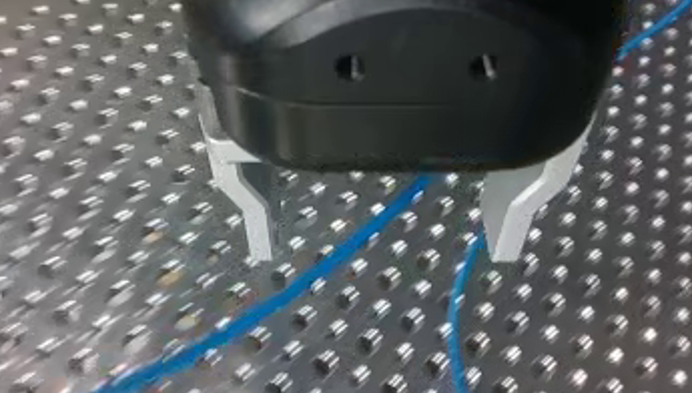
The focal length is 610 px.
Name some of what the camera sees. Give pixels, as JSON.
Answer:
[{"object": "cable", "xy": [301, 283]}]

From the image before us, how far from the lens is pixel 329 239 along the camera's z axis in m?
0.260

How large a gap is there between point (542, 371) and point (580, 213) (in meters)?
0.080

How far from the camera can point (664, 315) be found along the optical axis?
0.875 feet

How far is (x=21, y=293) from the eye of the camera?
23.0cm

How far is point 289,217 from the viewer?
0.262 m

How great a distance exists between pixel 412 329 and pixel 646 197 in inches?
5.43

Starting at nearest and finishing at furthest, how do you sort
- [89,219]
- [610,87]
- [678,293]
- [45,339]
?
[45,339] < [89,219] < [678,293] < [610,87]

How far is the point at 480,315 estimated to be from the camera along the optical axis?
254mm

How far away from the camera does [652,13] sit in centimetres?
35.9

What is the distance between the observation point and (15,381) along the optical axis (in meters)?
0.215

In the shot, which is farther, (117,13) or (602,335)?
(117,13)

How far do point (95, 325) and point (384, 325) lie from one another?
112 mm

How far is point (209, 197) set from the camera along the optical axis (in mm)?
261

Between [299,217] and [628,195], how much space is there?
0.159 metres

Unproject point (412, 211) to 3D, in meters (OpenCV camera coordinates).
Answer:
(0.030, 0.007, 0.273)

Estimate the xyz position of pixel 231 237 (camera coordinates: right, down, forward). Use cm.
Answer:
(-4.8, 1.7, 25.4)

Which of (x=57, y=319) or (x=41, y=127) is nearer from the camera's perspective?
(x=57, y=319)
